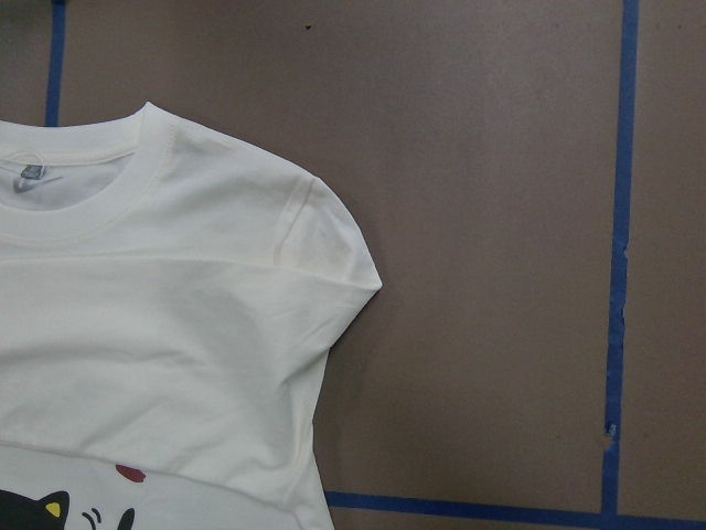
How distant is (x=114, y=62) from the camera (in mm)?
368

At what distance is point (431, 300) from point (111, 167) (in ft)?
0.807

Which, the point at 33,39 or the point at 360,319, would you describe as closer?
the point at 360,319

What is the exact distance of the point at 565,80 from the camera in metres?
0.338

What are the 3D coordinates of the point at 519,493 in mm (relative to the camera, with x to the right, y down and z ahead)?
(107, 150, 332)

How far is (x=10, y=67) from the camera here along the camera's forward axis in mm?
375

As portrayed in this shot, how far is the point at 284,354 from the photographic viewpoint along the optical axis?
0.347 metres

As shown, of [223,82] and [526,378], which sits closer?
[526,378]

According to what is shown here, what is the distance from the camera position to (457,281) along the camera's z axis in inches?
13.42

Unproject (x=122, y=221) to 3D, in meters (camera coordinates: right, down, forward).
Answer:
(-0.165, -0.030, 0.364)

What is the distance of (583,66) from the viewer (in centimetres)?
33.7

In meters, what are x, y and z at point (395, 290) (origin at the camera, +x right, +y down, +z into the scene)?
(0.028, 0.019, 0.345)

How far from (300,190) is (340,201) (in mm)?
29

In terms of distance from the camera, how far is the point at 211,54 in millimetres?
362

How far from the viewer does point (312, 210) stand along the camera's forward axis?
35.2cm

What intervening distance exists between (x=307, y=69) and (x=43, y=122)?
198mm

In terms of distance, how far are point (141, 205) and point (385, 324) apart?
7.54 inches

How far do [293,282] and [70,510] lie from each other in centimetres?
22.5

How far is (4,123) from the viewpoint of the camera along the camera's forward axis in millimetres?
374

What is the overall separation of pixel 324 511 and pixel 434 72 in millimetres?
302
